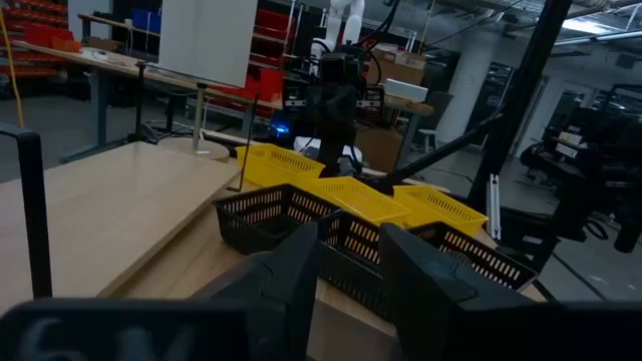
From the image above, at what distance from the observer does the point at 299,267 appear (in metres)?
0.07

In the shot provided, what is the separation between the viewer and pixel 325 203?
511 mm

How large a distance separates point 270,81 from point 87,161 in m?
1.96

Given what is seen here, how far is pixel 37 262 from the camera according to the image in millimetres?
197

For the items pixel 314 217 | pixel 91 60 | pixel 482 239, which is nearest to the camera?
pixel 314 217

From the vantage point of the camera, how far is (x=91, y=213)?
35.3cm

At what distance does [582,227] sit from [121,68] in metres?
2.59

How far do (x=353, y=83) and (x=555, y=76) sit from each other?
4739 mm

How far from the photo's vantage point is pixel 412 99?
7.502ft

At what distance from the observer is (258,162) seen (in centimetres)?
63.1

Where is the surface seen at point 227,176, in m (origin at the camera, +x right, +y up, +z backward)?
(-0.158, 0.011, -0.532)

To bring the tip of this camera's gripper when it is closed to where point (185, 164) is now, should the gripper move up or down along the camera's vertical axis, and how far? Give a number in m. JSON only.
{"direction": "up", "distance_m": 0.050}

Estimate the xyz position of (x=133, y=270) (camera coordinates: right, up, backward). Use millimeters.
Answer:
(-176, -80, -298)

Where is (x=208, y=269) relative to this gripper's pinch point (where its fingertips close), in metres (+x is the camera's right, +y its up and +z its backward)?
(-0.141, -0.078, -0.257)

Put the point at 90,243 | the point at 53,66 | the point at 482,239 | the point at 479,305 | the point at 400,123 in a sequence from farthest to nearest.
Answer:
the point at 53,66, the point at 400,123, the point at 482,239, the point at 90,243, the point at 479,305

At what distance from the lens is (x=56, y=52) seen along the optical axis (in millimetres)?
2141

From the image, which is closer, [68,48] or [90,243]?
[90,243]

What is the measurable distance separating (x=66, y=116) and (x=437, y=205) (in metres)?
3.65

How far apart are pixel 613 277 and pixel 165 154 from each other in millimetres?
3330

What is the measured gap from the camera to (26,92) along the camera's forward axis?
11.109 ft

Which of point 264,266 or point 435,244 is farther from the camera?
point 435,244

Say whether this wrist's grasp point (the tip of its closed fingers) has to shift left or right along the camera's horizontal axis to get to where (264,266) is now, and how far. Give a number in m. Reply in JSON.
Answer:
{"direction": "left", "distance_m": 0.023}

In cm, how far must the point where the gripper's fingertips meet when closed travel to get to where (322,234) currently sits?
35.7

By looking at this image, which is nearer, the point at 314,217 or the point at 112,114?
the point at 314,217

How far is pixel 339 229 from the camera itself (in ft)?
1.60

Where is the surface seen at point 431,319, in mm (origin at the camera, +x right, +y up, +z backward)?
(23, -29, -68)

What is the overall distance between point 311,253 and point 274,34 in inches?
148.53
